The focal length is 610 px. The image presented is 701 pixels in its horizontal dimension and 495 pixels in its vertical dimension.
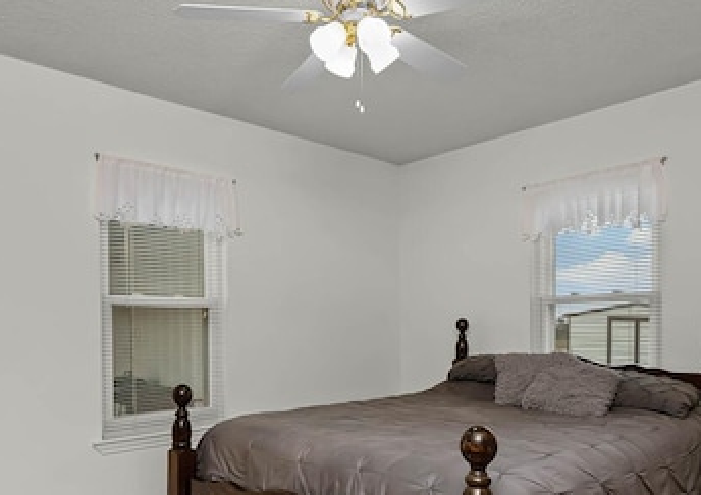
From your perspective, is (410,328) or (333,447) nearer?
(333,447)

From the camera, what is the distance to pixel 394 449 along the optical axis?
6.75 ft

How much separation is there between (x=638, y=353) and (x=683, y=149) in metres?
1.14

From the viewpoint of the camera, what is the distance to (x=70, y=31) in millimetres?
2650

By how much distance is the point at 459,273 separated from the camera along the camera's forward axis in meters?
4.50

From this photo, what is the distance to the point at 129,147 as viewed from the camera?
10.8 ft

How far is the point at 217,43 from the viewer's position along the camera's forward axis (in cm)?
284

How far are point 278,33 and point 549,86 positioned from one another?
157cm

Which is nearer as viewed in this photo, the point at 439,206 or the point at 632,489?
the point at 632,489

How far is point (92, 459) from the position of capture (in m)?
2.93

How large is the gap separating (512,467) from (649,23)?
2.03 metres

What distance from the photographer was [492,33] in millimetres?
2888

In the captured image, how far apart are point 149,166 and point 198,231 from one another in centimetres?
49

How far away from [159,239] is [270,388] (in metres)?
1.19

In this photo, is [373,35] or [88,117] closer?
[373,35]

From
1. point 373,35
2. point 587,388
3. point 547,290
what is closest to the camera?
point 373,35

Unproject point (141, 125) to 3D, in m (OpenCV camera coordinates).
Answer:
(-1.17, -0.66, 3.36)

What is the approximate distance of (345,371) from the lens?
4339 mm

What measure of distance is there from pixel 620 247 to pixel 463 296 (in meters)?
1.06

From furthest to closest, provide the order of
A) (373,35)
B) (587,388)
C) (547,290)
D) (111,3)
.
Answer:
(547,290) > (587,388) > (111,3) > (373,35)

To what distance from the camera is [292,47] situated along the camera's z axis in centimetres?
290

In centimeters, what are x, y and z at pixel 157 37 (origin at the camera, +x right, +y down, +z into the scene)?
(-86, -91, 274)

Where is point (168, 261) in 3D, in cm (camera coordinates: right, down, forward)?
(-107, 9, 346)
